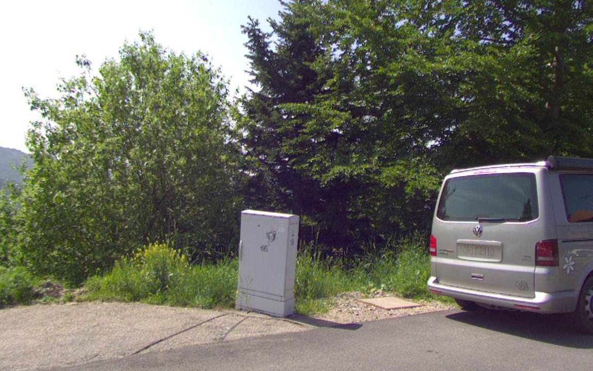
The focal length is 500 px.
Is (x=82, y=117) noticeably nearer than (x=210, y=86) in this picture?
Yes

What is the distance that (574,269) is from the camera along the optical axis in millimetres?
5645

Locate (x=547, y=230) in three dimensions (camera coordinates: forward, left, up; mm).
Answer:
(5649, -2746, -473)

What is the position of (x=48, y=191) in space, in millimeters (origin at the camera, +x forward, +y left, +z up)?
(11688, 5889, -139)

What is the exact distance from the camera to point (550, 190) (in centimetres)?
573

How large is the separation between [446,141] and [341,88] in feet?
10.0

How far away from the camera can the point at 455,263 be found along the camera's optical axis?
648 cm

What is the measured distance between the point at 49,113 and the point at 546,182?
10519mm

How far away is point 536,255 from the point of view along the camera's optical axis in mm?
5669

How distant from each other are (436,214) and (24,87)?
10.8 m

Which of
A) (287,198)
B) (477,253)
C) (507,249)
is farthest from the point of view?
(287,198)

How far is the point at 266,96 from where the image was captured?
1451 cm

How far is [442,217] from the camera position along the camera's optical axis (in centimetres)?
693

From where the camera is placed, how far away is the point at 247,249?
6876 millimetres

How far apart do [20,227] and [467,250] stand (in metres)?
10.3

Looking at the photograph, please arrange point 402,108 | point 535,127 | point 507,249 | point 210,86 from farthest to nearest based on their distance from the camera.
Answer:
point 210,86 > point 402,108 > point 535,127 > point 507,249

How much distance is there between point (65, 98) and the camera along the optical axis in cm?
1169

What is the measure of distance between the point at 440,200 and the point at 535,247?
147 cm

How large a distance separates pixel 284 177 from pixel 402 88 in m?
4.52

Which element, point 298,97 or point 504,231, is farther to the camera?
point 298,97

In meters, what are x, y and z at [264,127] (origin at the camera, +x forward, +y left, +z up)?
(13.98, 0.90, 1.53)

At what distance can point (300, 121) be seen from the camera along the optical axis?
1279 cm

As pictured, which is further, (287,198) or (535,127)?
(287,198)
